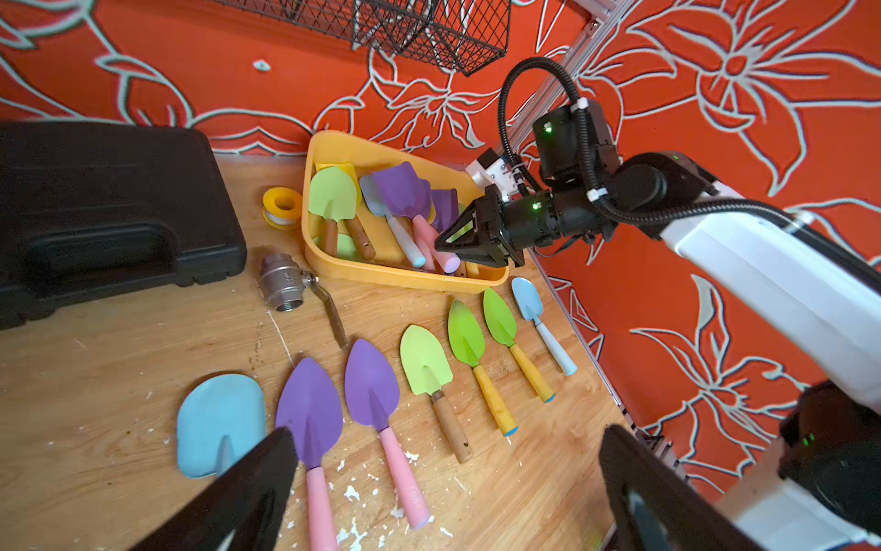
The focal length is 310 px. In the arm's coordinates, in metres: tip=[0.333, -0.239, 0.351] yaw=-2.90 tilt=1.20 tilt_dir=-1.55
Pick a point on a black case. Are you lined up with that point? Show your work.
Black case: at (94, 205)
Going straight down, the gripper lands at: (293, 502)
Error right in the image ~ -0.259 m
Error up in the image ~ 0.215 m
Image right, in the arm's axes = (cos(yaw), sin(yaw)) = (cos(-2.90), sin(-2.90)) = (-0.971, -0.239)
Image up, in the arm's axes = (-sin(yaw), cos(yaw)) = (0.239, -0.971)
Move = error right * image right + error up * image up = -0.259 * (-0.971, -0.239) + 0.215 * (0.239, -0.971) = (0.303, -0.147) m
Target = tip + move = (0.333, -0.239) + (0.303, -0.147) = (0.636, -0.386) m
Length of the move = sqrt(0.303**2 + (-0.147)**2) = 0.337 m
Lined up (within 0.02 m)? 0.337 >= 0.02, so no
